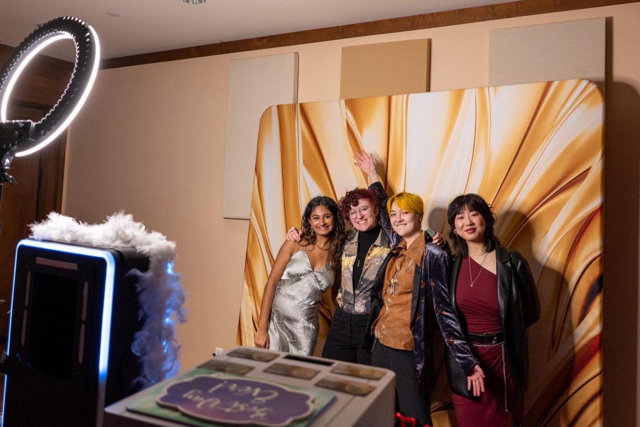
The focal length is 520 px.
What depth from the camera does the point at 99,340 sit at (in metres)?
1.31

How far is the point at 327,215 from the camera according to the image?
122 inches

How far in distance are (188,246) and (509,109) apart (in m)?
2.72

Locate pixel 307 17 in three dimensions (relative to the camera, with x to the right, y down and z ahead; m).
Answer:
(-0.08, -1.33, 3.54)

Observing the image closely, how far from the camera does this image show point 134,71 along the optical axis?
4.70 m

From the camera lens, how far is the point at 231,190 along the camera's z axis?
4078 mm

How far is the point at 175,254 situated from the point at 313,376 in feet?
2.50

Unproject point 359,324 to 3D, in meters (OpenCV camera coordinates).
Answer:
(0.21, 0.60, 2.84)

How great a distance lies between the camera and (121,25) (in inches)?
153

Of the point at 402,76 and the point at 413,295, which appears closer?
the point at 413,295

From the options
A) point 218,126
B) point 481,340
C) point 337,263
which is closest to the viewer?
point 481,340

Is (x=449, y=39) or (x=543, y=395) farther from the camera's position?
(x=449, y=39)

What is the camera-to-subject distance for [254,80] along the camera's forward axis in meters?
4.00

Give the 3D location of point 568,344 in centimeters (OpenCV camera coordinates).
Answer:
(125, 66, 263)

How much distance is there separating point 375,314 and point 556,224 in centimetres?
105

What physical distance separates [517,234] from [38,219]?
4262mm

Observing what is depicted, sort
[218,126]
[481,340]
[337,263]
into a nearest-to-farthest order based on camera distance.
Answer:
[481,340]
[337,263]
[218,126]

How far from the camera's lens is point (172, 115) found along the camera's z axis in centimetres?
447

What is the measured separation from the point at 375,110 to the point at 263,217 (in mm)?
1066

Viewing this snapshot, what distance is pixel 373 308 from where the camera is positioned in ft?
9.17

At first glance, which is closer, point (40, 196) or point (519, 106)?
point (519, 106)

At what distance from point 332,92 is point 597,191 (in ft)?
6.05

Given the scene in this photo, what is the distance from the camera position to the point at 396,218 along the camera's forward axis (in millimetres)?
2762
